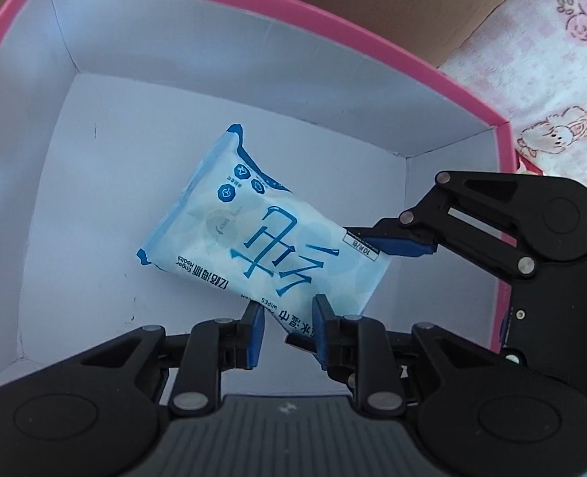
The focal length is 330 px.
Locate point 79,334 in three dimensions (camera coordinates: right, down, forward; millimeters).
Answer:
(-131, 61, 168)

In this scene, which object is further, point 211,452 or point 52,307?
point 52,307

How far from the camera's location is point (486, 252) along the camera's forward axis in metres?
0.119

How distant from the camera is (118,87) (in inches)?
7.24

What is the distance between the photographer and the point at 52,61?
0.432ft

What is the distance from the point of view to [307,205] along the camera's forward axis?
0.155 metres

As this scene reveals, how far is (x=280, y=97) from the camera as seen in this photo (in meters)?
0.204

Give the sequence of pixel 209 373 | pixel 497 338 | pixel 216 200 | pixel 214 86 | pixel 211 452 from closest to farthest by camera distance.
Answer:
pixel 211 452
pixel 209 373
pixel 216 200
pixel 497 338
pixel 214 86

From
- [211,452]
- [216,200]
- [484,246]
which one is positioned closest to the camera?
[211,452]

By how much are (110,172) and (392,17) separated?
0.707 ft

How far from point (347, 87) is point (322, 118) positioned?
4.7 centimetres

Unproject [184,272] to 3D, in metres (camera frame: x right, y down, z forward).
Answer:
(-0.049, 0.016, 0.145)

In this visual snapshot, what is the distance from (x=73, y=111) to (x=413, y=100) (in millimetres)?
218

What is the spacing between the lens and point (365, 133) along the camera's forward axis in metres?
0.240

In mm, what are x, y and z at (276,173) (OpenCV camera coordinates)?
(-12, -45, 225)

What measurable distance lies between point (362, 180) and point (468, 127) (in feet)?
0.304

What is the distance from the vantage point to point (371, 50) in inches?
5.61

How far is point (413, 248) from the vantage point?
0.151 metres

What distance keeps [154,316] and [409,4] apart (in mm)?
264

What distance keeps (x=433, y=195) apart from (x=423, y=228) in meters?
0.018

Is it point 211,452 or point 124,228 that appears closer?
point 211,452

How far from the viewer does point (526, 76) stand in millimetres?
242

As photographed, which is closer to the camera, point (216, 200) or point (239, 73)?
point (216, 200)
